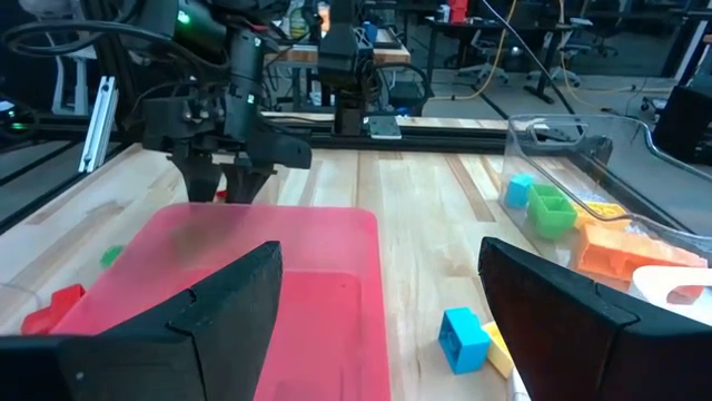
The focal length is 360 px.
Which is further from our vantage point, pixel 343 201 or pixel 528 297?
pixel 343 201

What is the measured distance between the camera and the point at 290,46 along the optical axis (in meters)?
1.54

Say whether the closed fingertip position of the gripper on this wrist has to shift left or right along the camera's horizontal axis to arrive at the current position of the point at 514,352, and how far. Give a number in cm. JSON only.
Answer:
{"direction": "right", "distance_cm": 2.9}

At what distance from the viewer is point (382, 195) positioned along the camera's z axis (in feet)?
1.55

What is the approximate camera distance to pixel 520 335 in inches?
3.39

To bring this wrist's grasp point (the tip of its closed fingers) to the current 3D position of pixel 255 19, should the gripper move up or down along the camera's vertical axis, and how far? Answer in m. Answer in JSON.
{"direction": "up", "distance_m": 0.181}

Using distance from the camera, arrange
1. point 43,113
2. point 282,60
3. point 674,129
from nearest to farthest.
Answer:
point 43,113
point 282,60
point 674,129

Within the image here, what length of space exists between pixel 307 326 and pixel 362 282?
0.224 feet

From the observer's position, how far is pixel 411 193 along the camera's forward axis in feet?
1.58

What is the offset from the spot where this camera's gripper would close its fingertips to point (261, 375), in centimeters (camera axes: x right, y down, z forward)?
(-7.5, 10.6, 14.4)

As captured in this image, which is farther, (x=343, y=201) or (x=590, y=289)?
(x=343, y=201)

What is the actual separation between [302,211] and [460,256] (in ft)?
0.55

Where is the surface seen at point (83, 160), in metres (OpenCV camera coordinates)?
(-0.383, -0.052, 0.509)

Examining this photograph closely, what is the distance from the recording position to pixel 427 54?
4.12 meters

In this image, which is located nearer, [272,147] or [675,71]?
[272,147]

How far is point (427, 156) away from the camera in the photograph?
1.920ft

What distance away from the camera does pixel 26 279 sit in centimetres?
32.4

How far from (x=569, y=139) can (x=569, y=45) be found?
466.6cm

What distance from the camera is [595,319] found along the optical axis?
2.46 inches

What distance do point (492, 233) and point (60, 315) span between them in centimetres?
39.7

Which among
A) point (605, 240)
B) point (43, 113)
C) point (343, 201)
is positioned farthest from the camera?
point (43, 113)

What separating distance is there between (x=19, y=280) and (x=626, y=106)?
14.910ft

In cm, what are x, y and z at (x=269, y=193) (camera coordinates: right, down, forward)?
(-10.9, -0.6, 47.1)

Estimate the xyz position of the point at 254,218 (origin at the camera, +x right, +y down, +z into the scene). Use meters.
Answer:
(-0.091, 0.019, 0.332)

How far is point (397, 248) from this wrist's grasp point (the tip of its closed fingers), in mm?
275

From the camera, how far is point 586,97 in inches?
150.25

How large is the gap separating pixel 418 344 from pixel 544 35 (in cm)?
454.2
